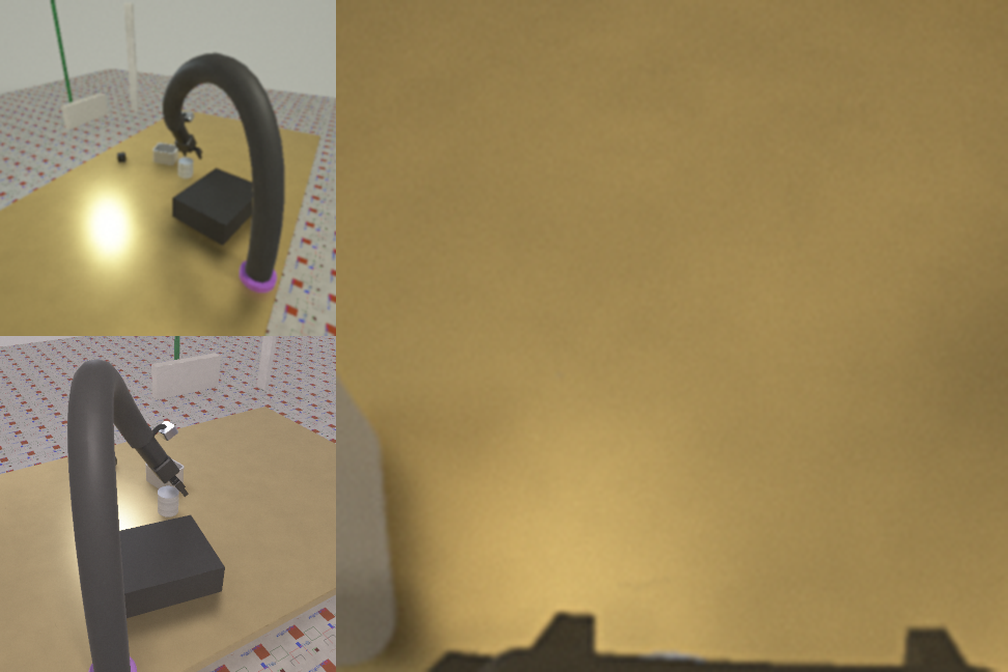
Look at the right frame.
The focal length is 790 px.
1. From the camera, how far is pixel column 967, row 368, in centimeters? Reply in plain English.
Relative to the camera, pixel column 967, row 368 sits at a depth of 27.8 centimeters.
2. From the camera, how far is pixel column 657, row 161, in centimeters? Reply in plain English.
Relative to the camera, pixel column 657, row 161 sits at a depth of 32.3 centimeters.
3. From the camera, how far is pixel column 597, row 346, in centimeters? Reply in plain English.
Relative to the camera, pixel column 597, row 346 sits at a depth of 27.6 centimeters.
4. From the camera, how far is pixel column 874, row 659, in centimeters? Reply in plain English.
Relative to the camera, pixel column 874, row 659 sits at a depth of 22.2 centimeters.
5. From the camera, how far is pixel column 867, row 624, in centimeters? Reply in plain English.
Relative to the camera, pixel column 867, row 624 sits at a depth of 22.8 centimeters.
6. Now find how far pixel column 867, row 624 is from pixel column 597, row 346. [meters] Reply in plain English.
Measured point to point, pixel column 597, row 346 and pixel column 867, row 624 are 0.130 meters apart.
